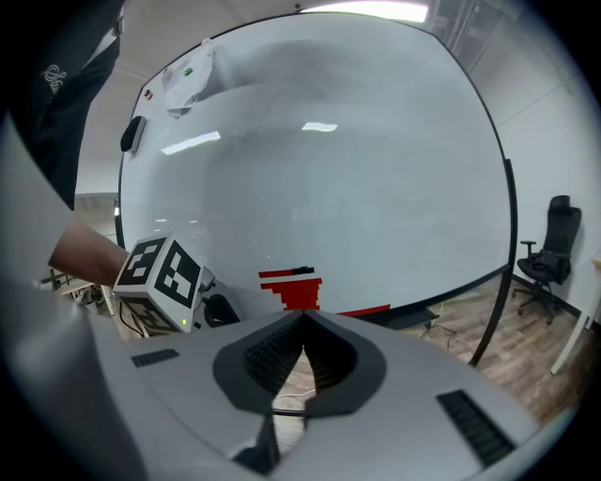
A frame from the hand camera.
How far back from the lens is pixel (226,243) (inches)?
About 8.9 in from the camera.
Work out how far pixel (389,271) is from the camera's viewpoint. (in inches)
Maybe 8.2 in.
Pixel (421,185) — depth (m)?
It's about 0.188 m away.
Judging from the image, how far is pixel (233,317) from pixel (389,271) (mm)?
I get 262 mm.
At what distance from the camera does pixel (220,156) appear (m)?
It's roughly 0.210 m from the lens.
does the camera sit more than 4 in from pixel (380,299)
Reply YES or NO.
YES
